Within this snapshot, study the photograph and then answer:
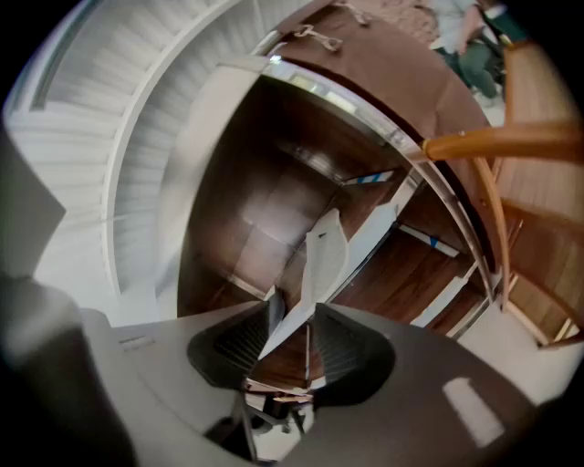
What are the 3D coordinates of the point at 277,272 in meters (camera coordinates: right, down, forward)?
(-0.083, 0.206, 0.719)

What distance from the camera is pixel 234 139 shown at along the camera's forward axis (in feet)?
0.63

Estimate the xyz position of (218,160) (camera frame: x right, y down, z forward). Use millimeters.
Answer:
(-119, -117, 188)

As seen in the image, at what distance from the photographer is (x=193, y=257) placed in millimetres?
261

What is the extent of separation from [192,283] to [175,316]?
0.11 meters

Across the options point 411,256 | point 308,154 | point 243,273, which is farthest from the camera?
point 243,273

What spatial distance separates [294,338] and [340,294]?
330mm

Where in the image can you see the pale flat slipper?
(321,260)

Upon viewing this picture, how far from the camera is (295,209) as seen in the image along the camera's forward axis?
59.8 cm

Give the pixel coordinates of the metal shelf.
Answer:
(384,223)

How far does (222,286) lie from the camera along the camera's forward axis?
2.173 feet

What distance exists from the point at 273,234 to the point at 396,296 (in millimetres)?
549

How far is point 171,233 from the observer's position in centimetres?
17.8

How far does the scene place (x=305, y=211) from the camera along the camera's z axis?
23.47 inches

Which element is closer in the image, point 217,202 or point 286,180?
point 217,202

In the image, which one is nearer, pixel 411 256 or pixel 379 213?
pixel 379 213

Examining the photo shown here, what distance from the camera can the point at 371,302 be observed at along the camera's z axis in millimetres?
445

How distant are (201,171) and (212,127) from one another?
0.06 meters

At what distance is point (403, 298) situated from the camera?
0.33 metres
